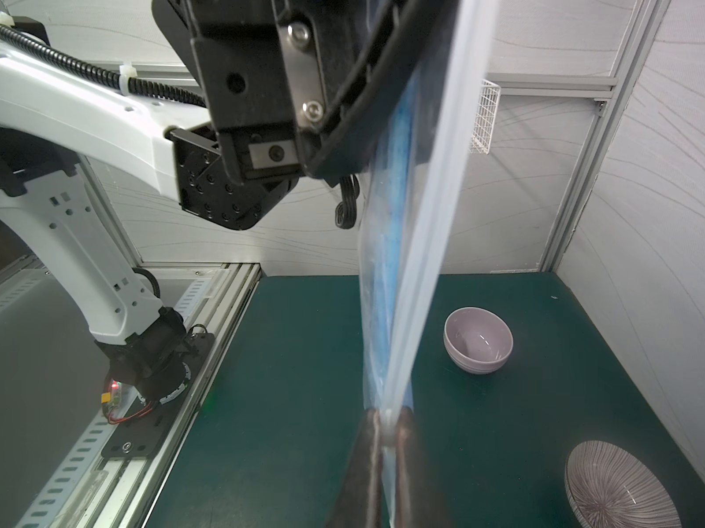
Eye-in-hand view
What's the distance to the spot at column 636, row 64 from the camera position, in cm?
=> 46.7 centimetres
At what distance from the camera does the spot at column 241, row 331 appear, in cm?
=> 61.4 centimetres
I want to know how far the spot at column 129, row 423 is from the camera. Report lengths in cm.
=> 47.0 centimetres
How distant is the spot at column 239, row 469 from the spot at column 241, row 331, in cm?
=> 24.1 centimetres
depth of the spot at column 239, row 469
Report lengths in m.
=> 0.426 metres
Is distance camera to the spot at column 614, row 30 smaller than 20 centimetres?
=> no
